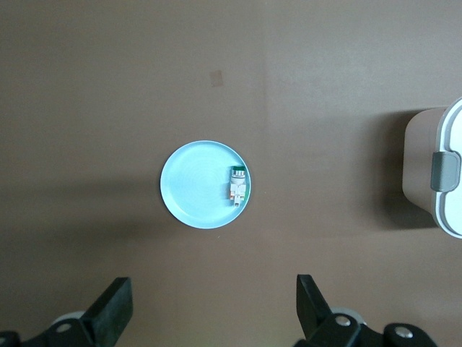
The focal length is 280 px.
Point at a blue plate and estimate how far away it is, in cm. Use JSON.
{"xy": [196, 173], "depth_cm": 58.1}
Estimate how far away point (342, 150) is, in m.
0.581
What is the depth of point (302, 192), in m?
0.596
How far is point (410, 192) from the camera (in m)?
0.557
